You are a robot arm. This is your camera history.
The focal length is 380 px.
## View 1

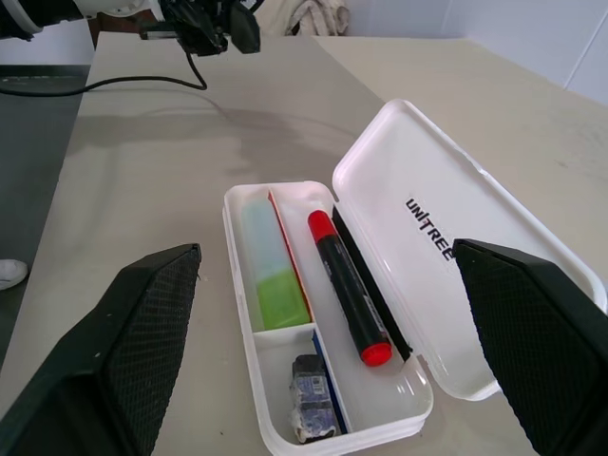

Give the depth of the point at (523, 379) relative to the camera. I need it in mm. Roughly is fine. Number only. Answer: 71
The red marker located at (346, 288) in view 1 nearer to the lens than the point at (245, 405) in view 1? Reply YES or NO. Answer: NO.
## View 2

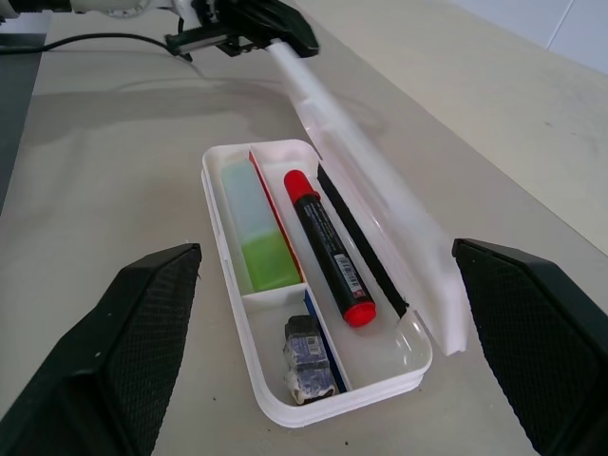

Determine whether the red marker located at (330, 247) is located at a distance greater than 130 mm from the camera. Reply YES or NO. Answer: YES.
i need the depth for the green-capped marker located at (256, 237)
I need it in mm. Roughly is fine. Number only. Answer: 226
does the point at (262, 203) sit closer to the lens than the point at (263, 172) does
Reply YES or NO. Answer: YES.
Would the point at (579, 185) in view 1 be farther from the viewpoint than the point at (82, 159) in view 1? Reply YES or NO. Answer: YES.
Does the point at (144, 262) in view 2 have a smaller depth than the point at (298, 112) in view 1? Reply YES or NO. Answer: YES.
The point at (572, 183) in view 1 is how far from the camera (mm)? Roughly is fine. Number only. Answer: 414
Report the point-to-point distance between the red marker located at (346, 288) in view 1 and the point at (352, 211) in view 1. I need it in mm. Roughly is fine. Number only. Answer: 81
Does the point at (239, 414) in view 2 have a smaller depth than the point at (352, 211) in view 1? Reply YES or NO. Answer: YES.
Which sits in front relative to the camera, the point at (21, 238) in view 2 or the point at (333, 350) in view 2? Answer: point at (333, 350) in view 2
